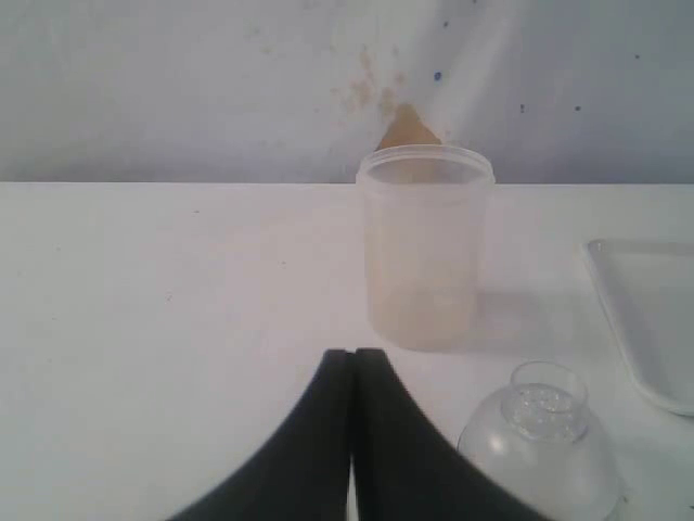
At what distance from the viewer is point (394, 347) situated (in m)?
0.416

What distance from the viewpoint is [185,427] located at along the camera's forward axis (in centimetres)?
35.6

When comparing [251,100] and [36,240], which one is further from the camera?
[251,100]

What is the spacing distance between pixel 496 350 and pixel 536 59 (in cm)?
43.3

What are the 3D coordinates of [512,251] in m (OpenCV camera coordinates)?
(0.170, 0.015, 0.545)

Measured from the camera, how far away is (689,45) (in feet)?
2.151

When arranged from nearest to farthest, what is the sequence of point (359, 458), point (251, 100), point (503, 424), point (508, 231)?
point (359, 458), point (503, 424), point (508, 231), point (251, 100)

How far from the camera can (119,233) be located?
0.611 meters

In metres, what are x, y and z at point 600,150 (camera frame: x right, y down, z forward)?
(0.346, -0.117, 0.731)

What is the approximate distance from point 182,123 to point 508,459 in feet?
2.099

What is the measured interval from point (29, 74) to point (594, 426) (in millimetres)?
786

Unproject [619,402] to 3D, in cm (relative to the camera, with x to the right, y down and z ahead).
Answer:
(18.1, 10.9, 35.6)

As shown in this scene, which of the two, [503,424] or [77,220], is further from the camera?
[77,220]

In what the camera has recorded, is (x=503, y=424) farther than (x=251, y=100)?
No

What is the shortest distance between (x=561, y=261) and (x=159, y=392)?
0.380m

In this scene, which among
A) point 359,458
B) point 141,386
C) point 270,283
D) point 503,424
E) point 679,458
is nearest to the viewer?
point 359,458

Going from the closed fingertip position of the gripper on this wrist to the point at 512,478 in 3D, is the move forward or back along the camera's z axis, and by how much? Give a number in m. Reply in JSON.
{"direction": "forward", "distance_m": 0.148}

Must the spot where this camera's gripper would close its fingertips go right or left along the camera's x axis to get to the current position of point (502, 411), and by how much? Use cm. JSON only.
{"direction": "right", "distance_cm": 8.1}

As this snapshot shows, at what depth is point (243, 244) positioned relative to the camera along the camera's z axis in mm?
579

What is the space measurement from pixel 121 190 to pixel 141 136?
3.66 inches

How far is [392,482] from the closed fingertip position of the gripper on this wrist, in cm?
5.2

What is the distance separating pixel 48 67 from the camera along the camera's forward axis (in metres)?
0.730

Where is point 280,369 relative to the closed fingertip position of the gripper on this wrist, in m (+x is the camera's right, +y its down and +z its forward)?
(-0.050, 0.068, 0.282)

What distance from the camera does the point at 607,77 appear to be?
68.4cm

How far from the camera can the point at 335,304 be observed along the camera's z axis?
0.473 metres

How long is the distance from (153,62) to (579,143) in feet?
1.914

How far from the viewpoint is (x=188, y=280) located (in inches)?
20.36
